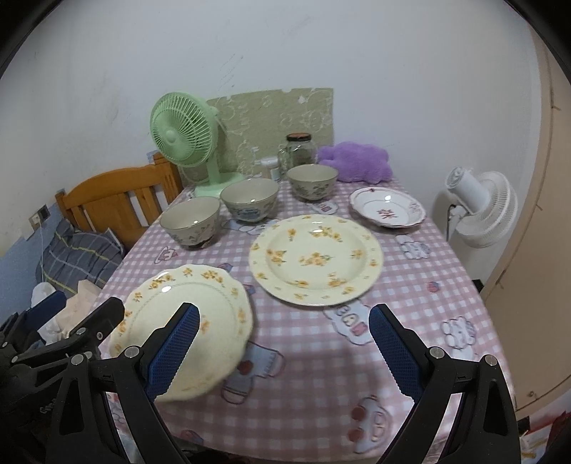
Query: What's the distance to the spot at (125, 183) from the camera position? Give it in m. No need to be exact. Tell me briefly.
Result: From the lens, the spot at (125, 183) is about 0.71 metres away.
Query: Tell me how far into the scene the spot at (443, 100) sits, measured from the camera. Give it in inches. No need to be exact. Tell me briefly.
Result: The z-distance from the camera to the spot at (443, 100) is 18 inches.
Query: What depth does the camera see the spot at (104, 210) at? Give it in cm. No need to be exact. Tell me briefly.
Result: The depth of the spot at (104, 210) is 79 centimetres.
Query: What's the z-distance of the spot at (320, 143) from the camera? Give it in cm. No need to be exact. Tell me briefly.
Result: Looking through the camera, the spot at (320, 143) is about 63 centimetres away.
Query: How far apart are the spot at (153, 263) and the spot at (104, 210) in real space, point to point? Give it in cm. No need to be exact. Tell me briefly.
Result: distance from the spot at (153, 263) to the spot at (104, 210) is roughly 75 centimetres
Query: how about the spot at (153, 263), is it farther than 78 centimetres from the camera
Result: Nope
